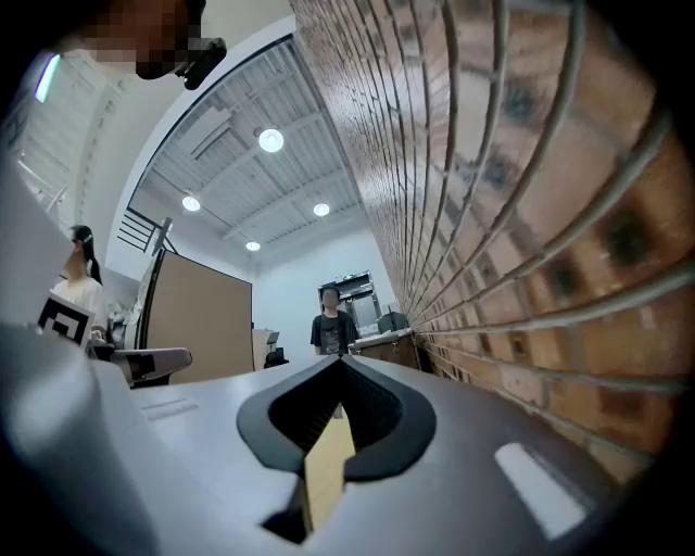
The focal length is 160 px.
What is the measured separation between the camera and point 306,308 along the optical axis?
5.10 m

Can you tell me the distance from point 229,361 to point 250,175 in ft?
15.51

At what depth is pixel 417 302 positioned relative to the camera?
94.9 cm

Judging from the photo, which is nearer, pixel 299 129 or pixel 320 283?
pixel 299 129

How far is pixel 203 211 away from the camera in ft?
13.35

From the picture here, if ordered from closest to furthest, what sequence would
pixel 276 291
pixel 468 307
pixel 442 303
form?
pixel 468 307, pixel 442 303, pixel 276 291

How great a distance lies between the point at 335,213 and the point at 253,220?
287.5 cm

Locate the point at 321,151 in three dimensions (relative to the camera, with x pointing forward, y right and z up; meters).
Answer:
(3.751, -0.678, 3.324)

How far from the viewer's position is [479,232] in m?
0.20

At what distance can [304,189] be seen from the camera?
4502 millimetres

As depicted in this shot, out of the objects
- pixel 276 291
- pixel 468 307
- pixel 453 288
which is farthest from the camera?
pixel 276 291

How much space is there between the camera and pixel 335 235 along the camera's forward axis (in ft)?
18.53

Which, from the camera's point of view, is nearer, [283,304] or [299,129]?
[299,129]

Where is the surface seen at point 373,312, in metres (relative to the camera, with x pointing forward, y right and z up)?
(4.547, 0.726, -1.037)

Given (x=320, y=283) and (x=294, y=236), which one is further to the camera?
(x=294, y=236)

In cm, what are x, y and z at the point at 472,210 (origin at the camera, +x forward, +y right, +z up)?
(19.2, 18.0, 9.4)

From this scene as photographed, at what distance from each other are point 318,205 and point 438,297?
4.74 metres

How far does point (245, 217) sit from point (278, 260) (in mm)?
1971

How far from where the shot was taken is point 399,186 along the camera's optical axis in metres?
0.51

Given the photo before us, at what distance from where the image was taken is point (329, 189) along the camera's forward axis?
4.87 m

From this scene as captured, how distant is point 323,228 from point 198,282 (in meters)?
5.12

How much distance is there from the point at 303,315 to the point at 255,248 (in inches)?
113.71

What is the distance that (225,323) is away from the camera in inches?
44.08
